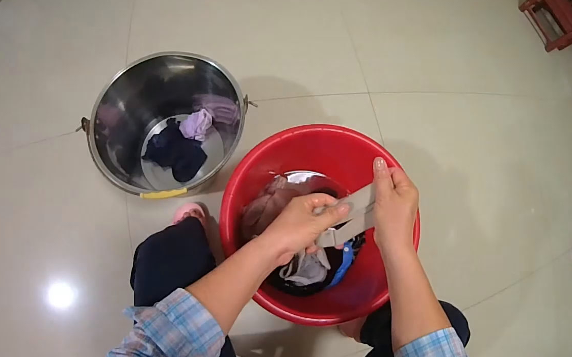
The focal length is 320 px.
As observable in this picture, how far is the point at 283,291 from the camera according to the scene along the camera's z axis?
648 mm

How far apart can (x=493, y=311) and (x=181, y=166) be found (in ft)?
4.232

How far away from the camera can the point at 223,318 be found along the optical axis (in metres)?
0.333

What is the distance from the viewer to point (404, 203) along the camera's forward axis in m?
0.378

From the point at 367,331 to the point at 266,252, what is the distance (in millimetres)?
514

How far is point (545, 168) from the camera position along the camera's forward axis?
1.208 meters

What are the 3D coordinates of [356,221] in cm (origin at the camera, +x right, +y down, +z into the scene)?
(9.4, 5.8, 41.1)

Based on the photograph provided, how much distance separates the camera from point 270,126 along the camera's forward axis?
963mm

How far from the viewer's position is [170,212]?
2.671 feet

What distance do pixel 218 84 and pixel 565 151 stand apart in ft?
6.110

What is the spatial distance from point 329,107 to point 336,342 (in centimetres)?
72.1

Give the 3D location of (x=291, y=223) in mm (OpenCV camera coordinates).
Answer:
(7, 57, 395)

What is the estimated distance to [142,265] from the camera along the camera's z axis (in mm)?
372

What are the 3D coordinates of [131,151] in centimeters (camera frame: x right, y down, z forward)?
(-42.2, -7.5, 78.4)

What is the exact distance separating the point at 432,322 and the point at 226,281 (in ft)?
0.847

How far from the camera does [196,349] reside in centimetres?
29.7

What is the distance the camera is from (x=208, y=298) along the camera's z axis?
1.089 ft
